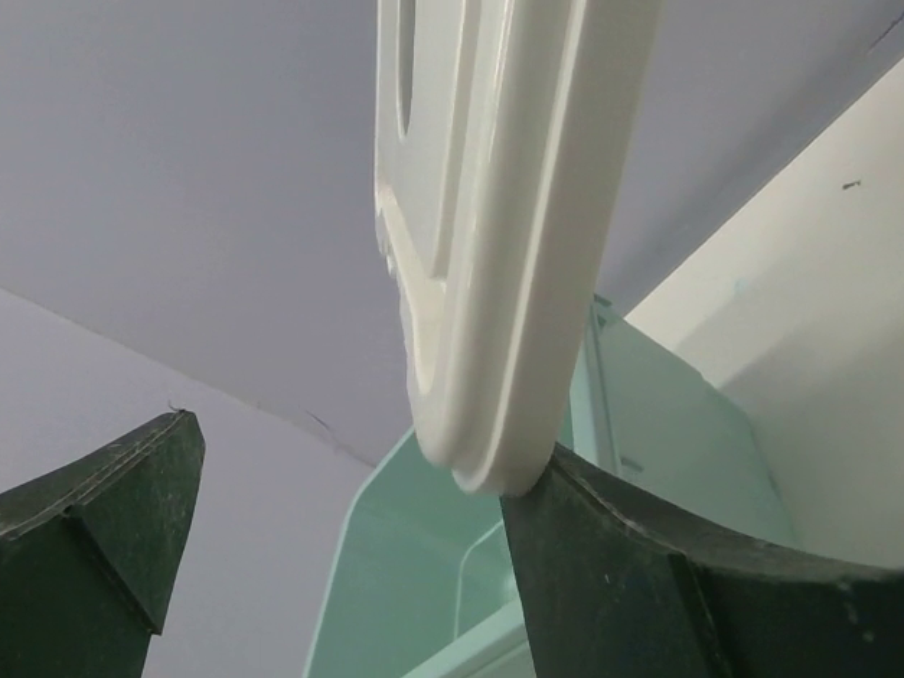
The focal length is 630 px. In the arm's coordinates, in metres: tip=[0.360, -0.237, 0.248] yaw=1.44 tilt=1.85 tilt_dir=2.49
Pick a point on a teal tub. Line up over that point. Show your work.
Teal tub: at (424, 577)
Where the gripper would land: right of the picture
Gap right in the picture ≈ -0.194 m
Gap up in the picture ≈ 0.272 m
Picture right, in the arm's axes = (cos(yaw), sin(yaw)) = (cos(1.44), sin(1.44)) = (0.130, 0.991)
Picture up, in the arm's axes = (-sin(yaw), cos(yaw)) = (-0.991, 0.130)
Move = gap right × picture right + gap up × picture up = -0.194 × (0.130, 0.991) + 0.272 × (-0.991, 0.130) = (-0.295, -0.157) m
Target = tip + move = (0.360, -0.237) + (-0.295, -0.157) = (0.065, -0.394) m
Length of the move = √((-0.295)² + (-0.157)²) = 0.334 m
Lined up before the move (within 0.02 m)? 0.334 ≥ 0.02, so no
